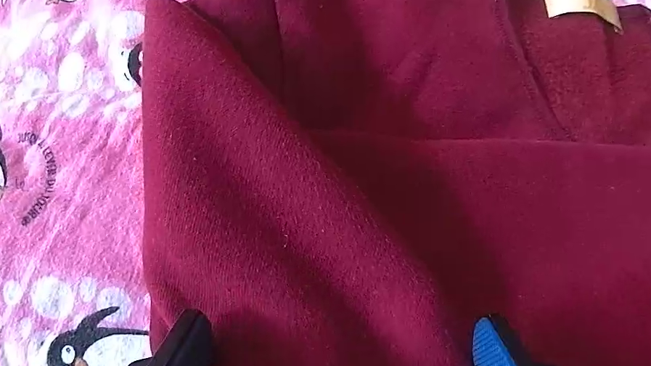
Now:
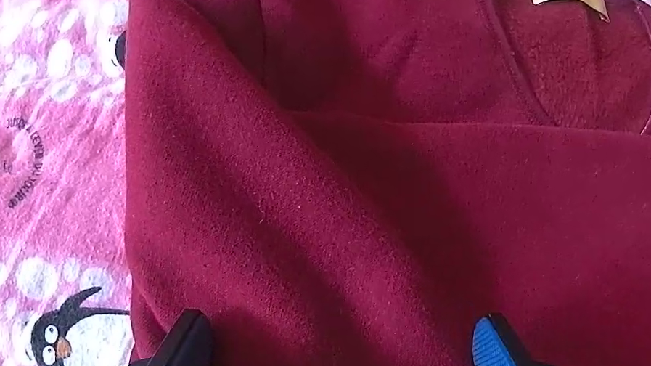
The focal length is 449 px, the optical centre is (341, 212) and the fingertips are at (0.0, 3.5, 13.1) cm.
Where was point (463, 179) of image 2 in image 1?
[481, 196]
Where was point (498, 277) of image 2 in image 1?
[515, 293]
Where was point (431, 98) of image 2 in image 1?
[449, 115]
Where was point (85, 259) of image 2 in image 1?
[101, 278]
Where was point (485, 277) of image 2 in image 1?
[502, 293]
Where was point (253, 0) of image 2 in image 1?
[270, 16]
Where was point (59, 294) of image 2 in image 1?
[76, 314]
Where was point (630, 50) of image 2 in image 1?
[644, 63]
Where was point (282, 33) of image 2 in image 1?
[300, 50]
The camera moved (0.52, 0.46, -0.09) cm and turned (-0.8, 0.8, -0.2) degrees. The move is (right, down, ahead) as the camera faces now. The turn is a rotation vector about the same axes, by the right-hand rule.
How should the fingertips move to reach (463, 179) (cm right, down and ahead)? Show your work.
Match in image 1: (481, 196)
Lens distortion: too large to triangulate
Depth by eye ≈ 14.7 cm
Right of the camera = (x − centre x) × depth / focal length = (463 − 341) × 14.7 / 449 = 4.0 cm
Down from the camera = (y − centre y) × depth / focal length = (179 − 212) × 14.7 / 449 = -1.1 cm
From the fingertips = (right, down, depth) − fingertips = (4.0, -1.1, 14.7) − (0.0, 3.5, 13.1) = (4.0, -4.6, 1.6) cm
If I closed now, would that point be between the fingertips? no
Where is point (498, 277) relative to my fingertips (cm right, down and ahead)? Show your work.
Match in image 1: (515, 293)
Lens distortion: too large to triangulate
Depth by eye ≈ 13.6 cm
Right of the camera ≈ 5.0 cm
Down from the camera ≈ 2.1 cm
From the fingertips = (right, down, depth) − fingertips = (5.0, 2.1, 13.6) − (0.0, 3.5, 13.1) = (5.0, -1.4, 0.5) cm
If I closed now, would that point be between the fingertips? no
